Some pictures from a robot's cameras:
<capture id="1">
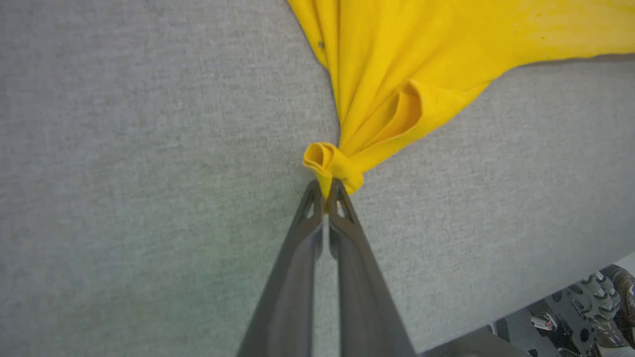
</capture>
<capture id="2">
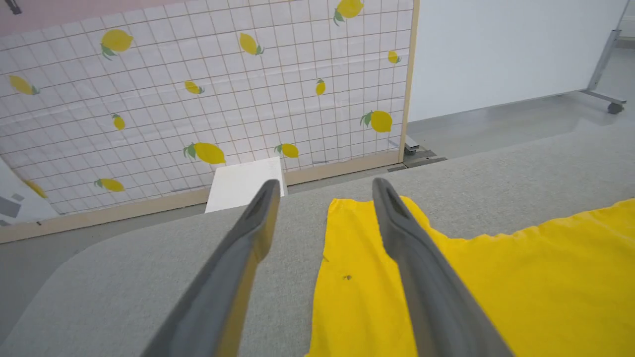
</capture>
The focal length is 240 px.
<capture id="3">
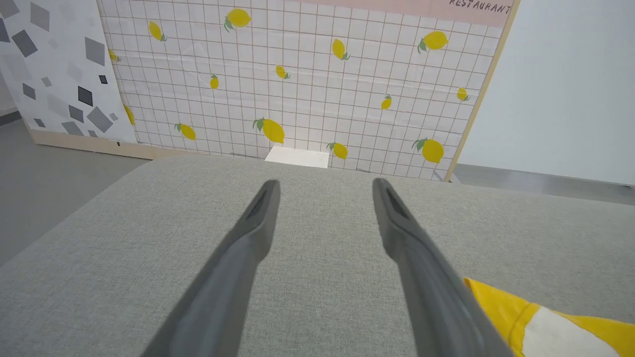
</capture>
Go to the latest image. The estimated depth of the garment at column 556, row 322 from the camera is 18 cm.
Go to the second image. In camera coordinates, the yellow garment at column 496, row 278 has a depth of 21 cm.
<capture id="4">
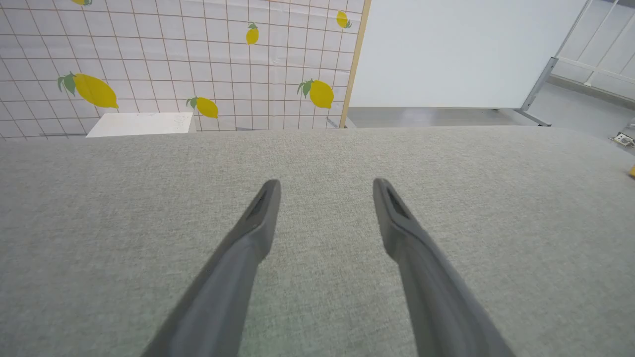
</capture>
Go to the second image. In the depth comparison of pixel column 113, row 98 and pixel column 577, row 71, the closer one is pixel column 113, row 98.
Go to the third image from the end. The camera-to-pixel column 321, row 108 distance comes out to 78 cm.
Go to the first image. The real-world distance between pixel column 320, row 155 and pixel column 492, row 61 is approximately 12 cm.
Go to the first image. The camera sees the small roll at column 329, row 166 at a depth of 11 cm.
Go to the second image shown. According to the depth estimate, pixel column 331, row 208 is 32 cm from the camera.
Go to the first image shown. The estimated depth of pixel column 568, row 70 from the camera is 15 cm.
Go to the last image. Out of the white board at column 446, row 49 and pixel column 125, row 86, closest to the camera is pixel column 125, row 86.
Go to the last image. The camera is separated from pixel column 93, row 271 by 11 cm.
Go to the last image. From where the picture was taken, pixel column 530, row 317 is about 12 cm away.
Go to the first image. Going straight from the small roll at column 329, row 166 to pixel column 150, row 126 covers 8 cm.
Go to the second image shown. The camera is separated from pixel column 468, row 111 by 114 cm.
